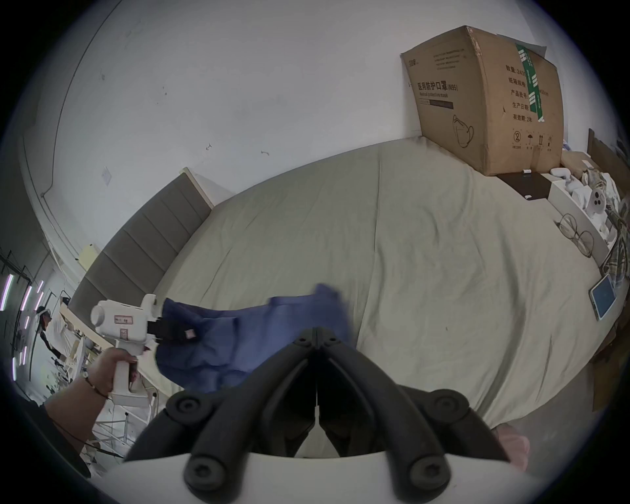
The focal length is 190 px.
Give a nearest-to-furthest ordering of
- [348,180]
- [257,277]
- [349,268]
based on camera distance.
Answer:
[349,268], [257,277], [348,180]

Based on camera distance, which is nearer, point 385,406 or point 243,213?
point 385,406

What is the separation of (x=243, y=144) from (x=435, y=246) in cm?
114.0

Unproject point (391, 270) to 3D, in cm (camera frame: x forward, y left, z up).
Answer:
(32.9, -14.2, -3.4)

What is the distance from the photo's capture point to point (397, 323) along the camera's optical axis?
0.259 m

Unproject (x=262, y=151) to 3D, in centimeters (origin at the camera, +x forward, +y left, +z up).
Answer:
(99.9, 31.8, 61.6)

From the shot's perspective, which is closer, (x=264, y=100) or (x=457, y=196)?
(x=457, y=196)

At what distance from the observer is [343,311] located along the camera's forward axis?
12.10 inches

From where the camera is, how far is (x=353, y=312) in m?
0.302

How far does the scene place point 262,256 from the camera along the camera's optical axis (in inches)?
20.36

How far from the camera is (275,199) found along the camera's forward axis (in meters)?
0.798

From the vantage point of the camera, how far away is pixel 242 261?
1.784ft

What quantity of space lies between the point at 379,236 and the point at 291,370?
37.4 cm

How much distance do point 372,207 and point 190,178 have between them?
1.284 meters

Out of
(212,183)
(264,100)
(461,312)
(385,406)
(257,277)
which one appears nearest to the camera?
(385,406)

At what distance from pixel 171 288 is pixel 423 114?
1474 mm

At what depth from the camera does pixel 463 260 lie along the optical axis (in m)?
0.275

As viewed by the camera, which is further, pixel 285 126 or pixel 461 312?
pixel 285 126

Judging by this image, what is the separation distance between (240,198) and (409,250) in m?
1.019

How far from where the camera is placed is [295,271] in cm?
42.3

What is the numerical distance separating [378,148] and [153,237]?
4.257 feet

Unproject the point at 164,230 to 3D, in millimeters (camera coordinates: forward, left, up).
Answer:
(845, 869, 126)

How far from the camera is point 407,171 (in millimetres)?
562
